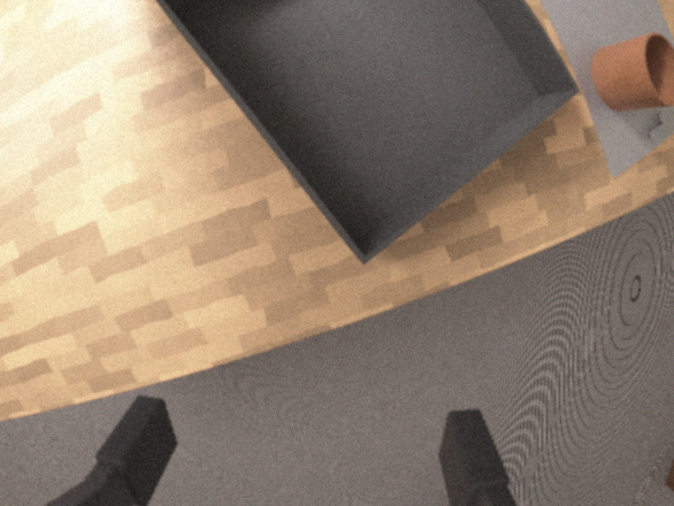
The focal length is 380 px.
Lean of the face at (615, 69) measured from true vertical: 0 deg
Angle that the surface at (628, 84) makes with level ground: 90 deg
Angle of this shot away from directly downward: 14 deg
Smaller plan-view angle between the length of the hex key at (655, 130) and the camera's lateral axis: 35 deg
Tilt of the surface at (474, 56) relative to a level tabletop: 0 deg
